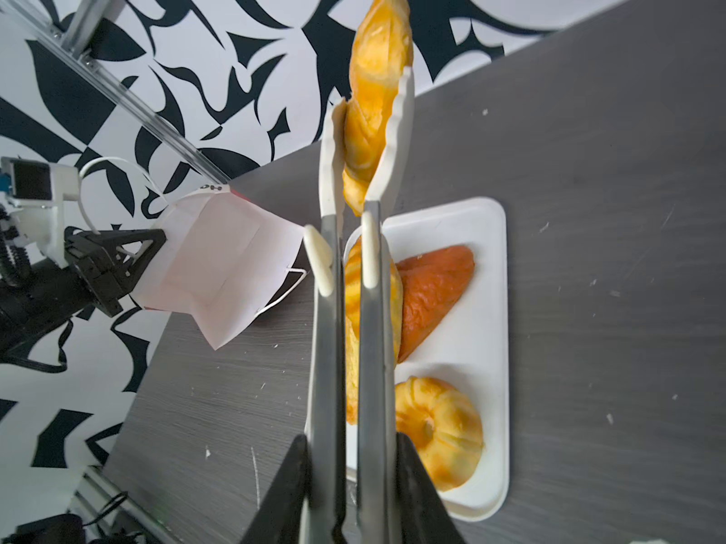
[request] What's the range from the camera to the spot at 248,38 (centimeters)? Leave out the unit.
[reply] 57.2
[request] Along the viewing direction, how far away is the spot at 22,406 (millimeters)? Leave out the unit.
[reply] 547
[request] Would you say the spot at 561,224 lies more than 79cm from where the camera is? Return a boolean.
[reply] False
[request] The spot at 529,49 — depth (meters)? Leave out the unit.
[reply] 0.467
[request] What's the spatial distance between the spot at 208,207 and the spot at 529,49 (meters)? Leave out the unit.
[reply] 0.509
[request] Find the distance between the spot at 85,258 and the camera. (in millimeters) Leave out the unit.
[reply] 285
